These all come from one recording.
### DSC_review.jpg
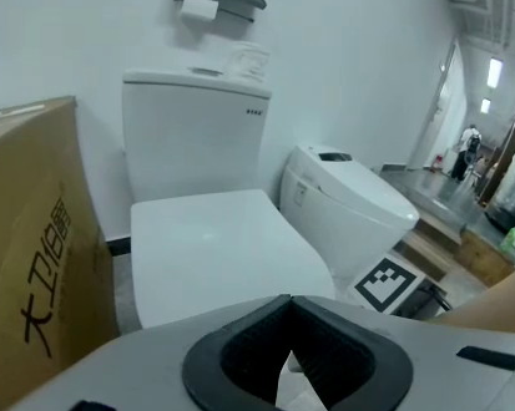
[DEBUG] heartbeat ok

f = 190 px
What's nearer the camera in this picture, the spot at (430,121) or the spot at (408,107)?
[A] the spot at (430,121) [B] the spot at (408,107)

[B]

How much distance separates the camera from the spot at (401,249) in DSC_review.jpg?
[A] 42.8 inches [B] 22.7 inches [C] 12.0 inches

[A]

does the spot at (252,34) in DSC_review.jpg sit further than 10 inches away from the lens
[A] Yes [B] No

[A]

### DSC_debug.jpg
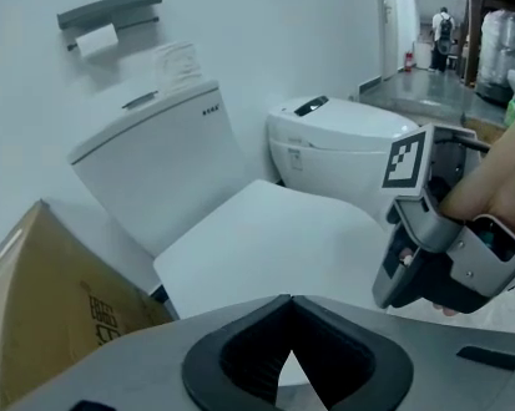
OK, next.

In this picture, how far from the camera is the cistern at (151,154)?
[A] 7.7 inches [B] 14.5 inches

[B]

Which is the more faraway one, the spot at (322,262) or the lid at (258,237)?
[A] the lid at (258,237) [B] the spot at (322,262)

[A]

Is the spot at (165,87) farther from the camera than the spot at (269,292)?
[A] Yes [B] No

[A]

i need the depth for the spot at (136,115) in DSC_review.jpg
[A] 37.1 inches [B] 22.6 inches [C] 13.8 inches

[C]

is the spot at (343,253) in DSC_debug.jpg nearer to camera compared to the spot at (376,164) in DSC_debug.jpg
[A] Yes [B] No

[A]

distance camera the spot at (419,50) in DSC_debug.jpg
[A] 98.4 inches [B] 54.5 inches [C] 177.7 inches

[A]

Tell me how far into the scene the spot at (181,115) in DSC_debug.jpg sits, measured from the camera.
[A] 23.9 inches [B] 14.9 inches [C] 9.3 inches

[B]

